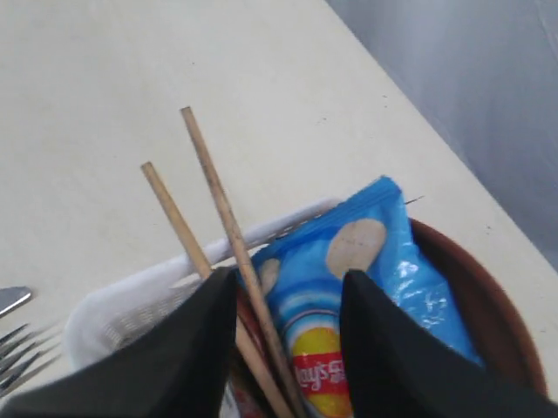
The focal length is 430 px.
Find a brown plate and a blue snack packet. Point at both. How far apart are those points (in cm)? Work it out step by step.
Brown plate: at (475, 288), depth ≈ 16.6 cm
Blue snack packet: at (366, 252), depth ≈ 17.2 cm
Gap across the image ≈ 4.2 cm
Depth gap = 17.2 - 16.6 = 0.6 cm
Straight-line distance = √(gap across the image² + depth gap²) = √(4.2² + 0.6²) = 4.2 cm
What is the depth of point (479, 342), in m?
0.169
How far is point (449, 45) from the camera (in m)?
0.627
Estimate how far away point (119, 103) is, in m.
0.305
